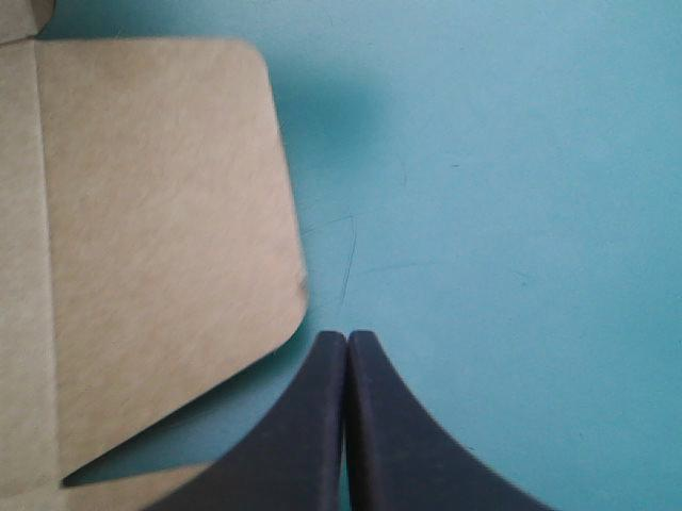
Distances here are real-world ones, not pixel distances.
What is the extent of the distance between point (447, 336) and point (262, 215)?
0.090 metres

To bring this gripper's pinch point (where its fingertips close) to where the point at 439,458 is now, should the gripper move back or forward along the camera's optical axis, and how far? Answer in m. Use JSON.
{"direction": "back", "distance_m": 0.051}

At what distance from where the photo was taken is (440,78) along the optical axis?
25.7 centimetres

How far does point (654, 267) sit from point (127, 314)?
215mm

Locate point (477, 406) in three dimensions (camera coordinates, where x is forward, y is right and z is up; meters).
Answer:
(0.203, 0.053, -0.067)

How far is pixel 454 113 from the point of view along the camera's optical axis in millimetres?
249

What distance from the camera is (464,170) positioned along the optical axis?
0.238m

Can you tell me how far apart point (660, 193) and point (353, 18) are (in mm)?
167

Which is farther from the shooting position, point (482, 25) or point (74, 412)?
point (482, 25)

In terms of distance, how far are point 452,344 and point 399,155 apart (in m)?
0.087

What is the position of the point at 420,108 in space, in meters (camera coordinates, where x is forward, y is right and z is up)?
(0.251, 0.038, 0.058)

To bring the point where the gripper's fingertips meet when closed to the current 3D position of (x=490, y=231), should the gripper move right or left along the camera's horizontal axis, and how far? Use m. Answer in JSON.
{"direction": "right", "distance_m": 0.064}

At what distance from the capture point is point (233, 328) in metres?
0.201

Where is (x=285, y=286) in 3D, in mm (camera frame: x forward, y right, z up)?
(208, -22, -22)

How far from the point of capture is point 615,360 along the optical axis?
211mm

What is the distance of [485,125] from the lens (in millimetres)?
247

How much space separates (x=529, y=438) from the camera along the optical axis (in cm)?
20.0

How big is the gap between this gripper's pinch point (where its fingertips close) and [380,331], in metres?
0.093

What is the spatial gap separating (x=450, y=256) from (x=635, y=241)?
81 mm

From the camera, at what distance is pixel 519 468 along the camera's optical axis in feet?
0.641

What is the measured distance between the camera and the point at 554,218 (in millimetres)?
231

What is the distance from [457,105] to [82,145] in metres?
0.168

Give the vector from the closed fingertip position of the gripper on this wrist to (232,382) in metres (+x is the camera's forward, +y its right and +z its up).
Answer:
(0.082, -0.043, -0.027)
